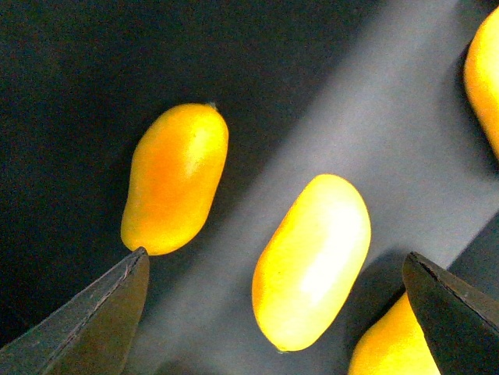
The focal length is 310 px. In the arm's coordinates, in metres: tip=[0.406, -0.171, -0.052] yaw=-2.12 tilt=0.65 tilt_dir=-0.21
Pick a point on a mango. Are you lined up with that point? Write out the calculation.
Mango: pixel (311, 262)
Where the gripper would land if lowered straight down: (299, 240)
Error right in the image ≈ 0.008 m
Error up in the image ≈ -0.013 m
Image right, in the arm's axes = (cos(yaw), sin(yaw)) = (cos(-2.12), sin(-2.12)) = (-0.522, -0.853)
Image up, in the arm's axes = (-sin(yaw), cos(yaw)) = (0.853, -0.522)
Move = error right * image right + error up * image up = 0.008 * (-0.522, -0.853) + (-0.013) * (0.853, -0.522) = (-0.015, 0.000) m
Target = tip + move = (0.406, -0.171) + (-0.015, 0.000) = (0.391, -0.171) m
Length of the move = sqrt((-0.015)^2 + 0.000^2) = 0.015 m
Lined up (within 0.02 m)? 0.015 < 0.02, so yes
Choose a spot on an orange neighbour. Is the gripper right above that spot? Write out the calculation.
Orange neighbour: pixel (176, 180)
Where the gripper would land if lowered straight down: (299, 240)
Error right in the image ≈ -0.079 m
Error up in the image ≈ 0.037 m
Image right, in the arm's axes = (cos(yaw), sin(yaw)) = (cos(-2.12), sin(-2.12)) = (-0.522, -0.853)
Image up, in the arm's axes = (-sin(yaw), cos(yaw)) = (0.853, -0.522)
Move = error right * image right + error up * image up = -0.079 * (-0.522, -0.853) + 0.037 * (0.853, -0.522) = (0.073, 0.048) m
Target = tip + move = (0.406, -0.171) + (0.073, 0.048) = (0.479, -0.123) m
Length of the move = sqrt(0.073^2 + 0.048^2) = 0.087 m
Lined up (within 0.02 m)? 0.087 >= 0.02, so no
